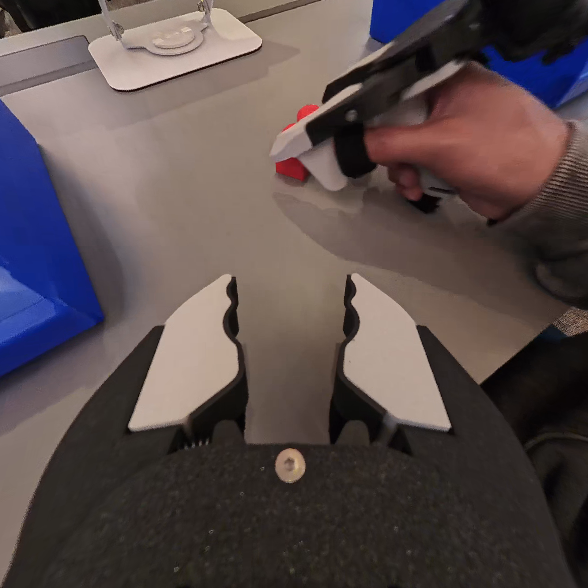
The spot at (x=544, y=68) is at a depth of 24 cm.
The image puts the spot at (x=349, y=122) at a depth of 16 cm.
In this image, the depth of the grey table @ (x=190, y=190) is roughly 25 cm.
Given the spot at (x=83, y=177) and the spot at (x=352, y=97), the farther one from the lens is the spot at (x=83, y=177).
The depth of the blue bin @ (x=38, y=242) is 15 cm.
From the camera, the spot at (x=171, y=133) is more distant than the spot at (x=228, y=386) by 22 cm.
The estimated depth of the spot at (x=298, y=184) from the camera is 25 cm.
